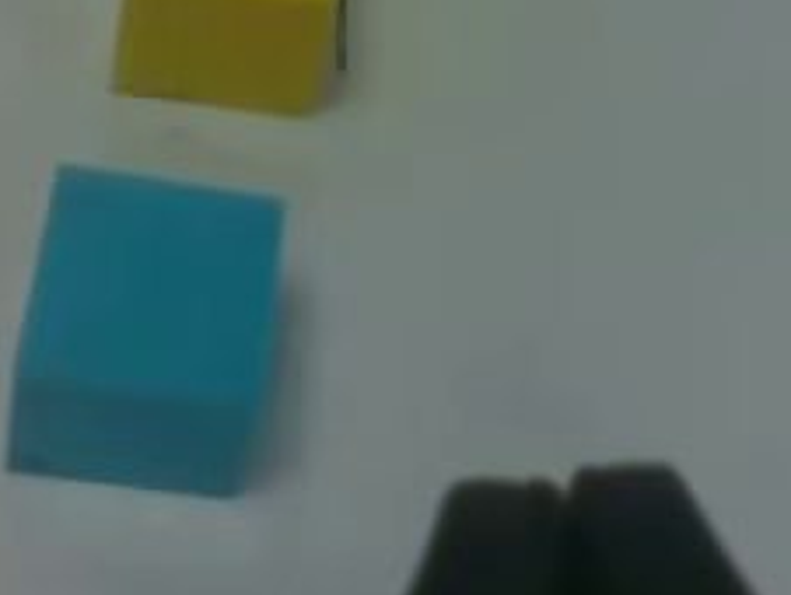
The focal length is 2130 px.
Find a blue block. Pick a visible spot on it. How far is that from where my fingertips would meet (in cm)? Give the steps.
Where the fingertips would meet: pixel (520, 576), depth ≈ 12.0 cm
Blue block: pixel (145, 348), depth ≈ 34.9 cm
Ahead = object depth - fingertip depth = 34.9 - 12.0 = 22.9 cm
Right of the fingertips ≈ -5.7 cm
Down from the fingertips ≈ 2.0 cm
Distance = √(ahead² + right² + down²) = √(22.9² + (-5.7)² + 2.0²) = 23.7 cm
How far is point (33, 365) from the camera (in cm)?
34.4
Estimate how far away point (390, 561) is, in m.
0.375
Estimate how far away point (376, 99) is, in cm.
43.5
